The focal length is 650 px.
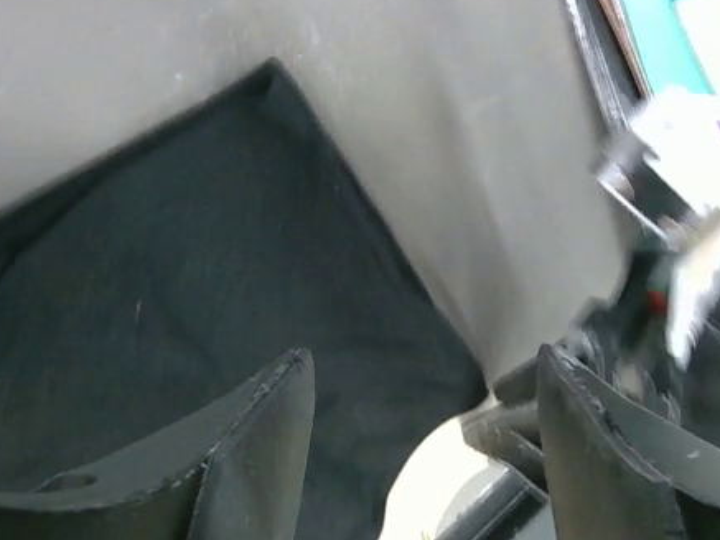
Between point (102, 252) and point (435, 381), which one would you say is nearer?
point (102, 252)

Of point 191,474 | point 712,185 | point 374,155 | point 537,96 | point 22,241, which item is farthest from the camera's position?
point 537,96

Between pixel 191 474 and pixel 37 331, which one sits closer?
pixel 191 474

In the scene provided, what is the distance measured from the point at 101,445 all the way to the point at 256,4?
0.566 ft

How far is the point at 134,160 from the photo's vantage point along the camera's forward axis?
233 millimetres

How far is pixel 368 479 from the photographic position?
11.78 inches

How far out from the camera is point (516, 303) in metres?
0.33

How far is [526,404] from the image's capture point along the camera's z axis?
10.54 inches

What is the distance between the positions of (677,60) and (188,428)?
30.7cm

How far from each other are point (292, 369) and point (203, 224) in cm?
13.0

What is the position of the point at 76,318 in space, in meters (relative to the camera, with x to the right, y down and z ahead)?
(-0.098, 0.017, 0.233)

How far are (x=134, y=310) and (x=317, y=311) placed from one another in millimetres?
72

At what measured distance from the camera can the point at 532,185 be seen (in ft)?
1.03

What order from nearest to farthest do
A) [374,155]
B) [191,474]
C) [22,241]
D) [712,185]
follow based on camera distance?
[191,474], [712,185], [22,241], [374,155]

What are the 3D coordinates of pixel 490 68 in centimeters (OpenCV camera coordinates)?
(6.0, -9.2, 29.0)

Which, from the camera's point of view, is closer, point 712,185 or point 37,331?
point 712,185

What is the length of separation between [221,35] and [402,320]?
14.0 centimetres

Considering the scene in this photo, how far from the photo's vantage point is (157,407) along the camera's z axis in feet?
0.83

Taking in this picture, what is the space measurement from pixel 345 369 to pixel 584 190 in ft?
0.52

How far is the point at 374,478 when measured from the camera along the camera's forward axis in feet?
0.99

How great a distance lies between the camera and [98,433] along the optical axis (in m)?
0.24

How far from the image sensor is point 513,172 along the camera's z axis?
30.7 centimetres

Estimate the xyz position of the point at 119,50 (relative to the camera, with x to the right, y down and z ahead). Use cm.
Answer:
(-8.0, -7.4, 22.4)
